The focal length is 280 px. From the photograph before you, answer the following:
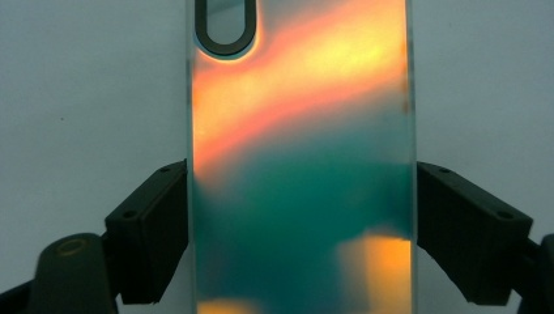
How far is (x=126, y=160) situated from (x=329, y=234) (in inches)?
3.01

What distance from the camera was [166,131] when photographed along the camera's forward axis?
0.339 feet

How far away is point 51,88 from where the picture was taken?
0.102 m

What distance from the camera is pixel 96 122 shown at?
102 millimetres

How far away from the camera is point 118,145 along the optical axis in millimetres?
103

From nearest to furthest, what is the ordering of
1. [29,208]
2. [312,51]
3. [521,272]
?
[521,272], [312,51], [29,208]

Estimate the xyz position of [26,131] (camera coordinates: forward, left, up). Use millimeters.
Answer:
(102, 90, 9)

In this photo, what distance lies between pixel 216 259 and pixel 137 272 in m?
0.022

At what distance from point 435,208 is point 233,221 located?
5.5 cm

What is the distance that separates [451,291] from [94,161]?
0.444 ft

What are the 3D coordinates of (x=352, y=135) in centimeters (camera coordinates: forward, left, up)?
(7.9, -2.1, 0.6)

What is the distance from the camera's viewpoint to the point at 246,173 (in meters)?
0.079

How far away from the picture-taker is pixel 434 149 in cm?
10.7

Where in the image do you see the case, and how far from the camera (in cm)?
[301,162], 7.9 cm

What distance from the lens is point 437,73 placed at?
4.23 inches

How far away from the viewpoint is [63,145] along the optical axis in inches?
4.02

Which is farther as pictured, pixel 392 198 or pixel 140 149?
pixel 140 149

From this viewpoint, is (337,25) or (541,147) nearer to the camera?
(337,25)
